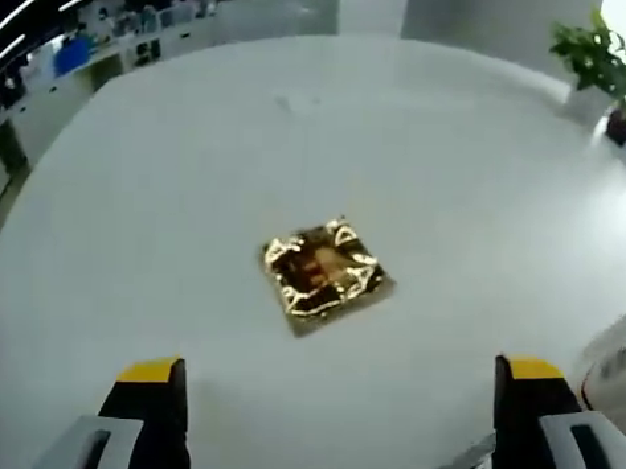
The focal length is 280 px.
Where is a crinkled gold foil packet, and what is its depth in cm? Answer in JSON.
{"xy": [323, 272], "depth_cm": 16.6}
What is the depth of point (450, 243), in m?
0.18
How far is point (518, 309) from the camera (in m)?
0.15
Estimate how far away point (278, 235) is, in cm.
18.3
